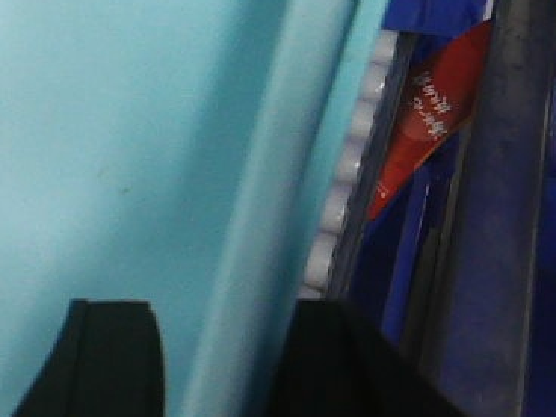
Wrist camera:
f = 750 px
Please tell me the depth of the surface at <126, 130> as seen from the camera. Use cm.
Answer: 18.4cm
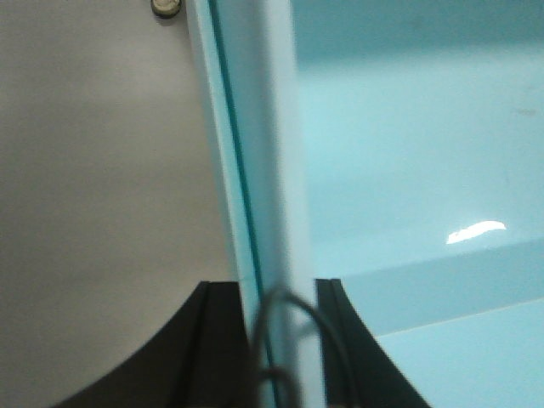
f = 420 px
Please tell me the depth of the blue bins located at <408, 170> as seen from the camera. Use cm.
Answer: 20.2cm
